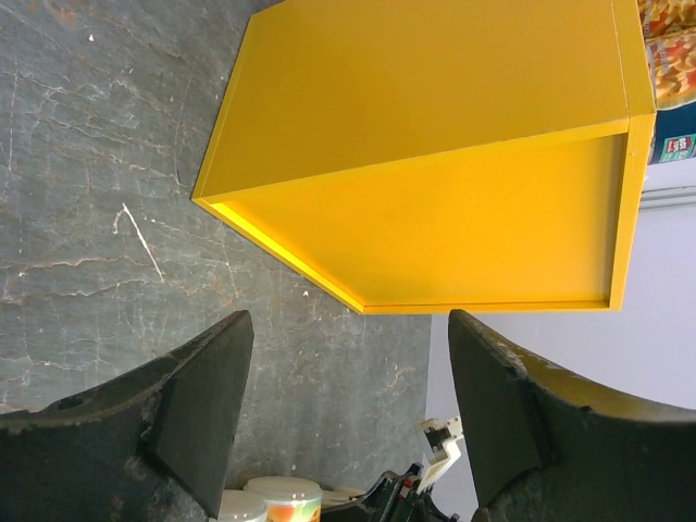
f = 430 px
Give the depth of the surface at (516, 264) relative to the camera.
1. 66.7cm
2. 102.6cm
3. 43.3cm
3. 43.3cm

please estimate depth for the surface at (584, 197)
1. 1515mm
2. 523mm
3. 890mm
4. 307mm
4. 307mm

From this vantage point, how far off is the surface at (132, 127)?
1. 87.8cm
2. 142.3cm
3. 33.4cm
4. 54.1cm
3. 33.4cm

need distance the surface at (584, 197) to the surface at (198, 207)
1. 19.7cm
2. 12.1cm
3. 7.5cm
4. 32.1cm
4. 32.1cm

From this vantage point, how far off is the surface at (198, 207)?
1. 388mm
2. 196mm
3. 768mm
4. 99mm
1. 388mm

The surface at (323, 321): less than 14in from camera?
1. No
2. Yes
1. No

